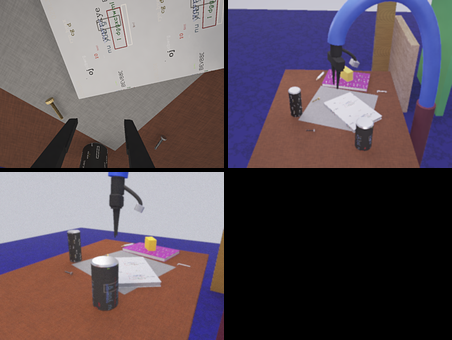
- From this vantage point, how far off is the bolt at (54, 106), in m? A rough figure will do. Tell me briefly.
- About 0.25 meters from the camera.
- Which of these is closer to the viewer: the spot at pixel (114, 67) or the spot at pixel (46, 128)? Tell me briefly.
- The spot at pixel (114, 67) is closer to the camera.
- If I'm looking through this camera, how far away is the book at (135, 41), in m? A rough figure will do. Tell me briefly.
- Its depth is about 0.19 meters.
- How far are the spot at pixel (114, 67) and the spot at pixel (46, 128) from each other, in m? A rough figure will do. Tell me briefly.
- Estimated: 0.18 meters.
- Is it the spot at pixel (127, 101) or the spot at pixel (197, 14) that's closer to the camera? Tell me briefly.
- The spot at pixel (197, 14) is closer.
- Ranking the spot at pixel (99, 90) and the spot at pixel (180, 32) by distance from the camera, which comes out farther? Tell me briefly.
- That would be the spot at pixel (99, 90).
